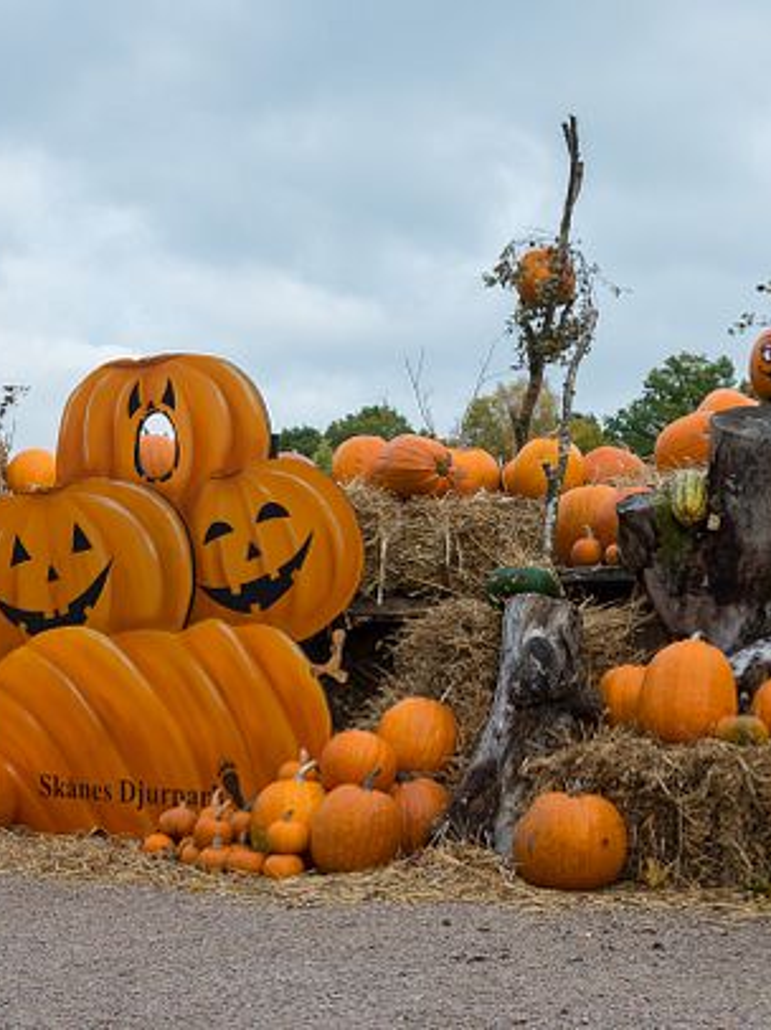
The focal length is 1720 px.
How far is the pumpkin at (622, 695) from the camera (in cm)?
731.4
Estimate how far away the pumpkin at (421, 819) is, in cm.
737.5
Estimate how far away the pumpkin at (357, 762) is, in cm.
743.4
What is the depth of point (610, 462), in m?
9.797
